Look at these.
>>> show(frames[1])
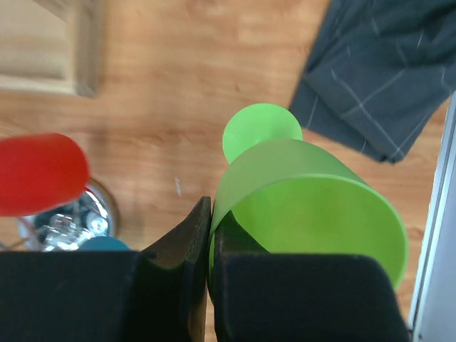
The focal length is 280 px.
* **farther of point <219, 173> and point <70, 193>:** point <219, 173>
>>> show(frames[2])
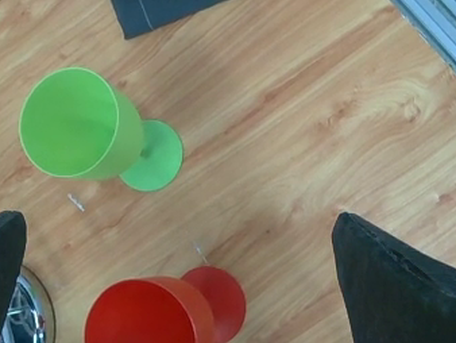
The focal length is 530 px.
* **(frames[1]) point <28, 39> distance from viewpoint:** 0.381 m
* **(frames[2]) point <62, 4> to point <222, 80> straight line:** 0.215 m
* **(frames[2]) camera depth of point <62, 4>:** 0.589 m
